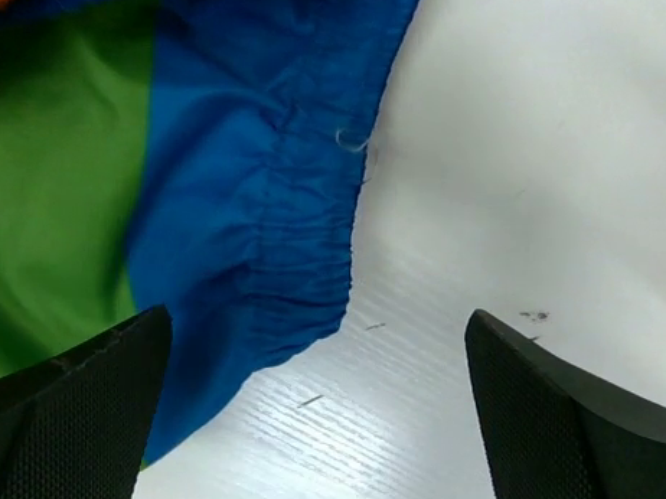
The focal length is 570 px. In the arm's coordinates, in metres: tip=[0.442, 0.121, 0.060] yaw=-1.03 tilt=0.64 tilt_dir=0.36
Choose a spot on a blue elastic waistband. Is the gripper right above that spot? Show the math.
Blue elastic waistband: at (284, 224)
Where the gripper would land: (306, 278)
Gap right in the picture: about -0.007 m
Gap up in the picture: about 0.018 m
Picture right, in the arm's axes = (cos(yaw), sin(yaw)) = (cos(-1.03), sin(-1.03)) = (0.515, -0.857)
Picture up, in the arm's axes = (-sin(yaw), cos(yaw)) = (0.857, 0.515)
Move = gap right * picture right + gap up * picture up = -0.007 * (0.515, -0.857) + 0.018 * (0.857, 0.515) = (0.012, 0.015) m
New position = tip + move = (0.442, 0.121) + (0.012, 0.015) = (0.454, 0.136) m
Distance to move = sqrt(0.012^2 + 0.015^2) = 0.019 m
Lined up (within 0.02 m)? 0.019 < 0.02, so yes
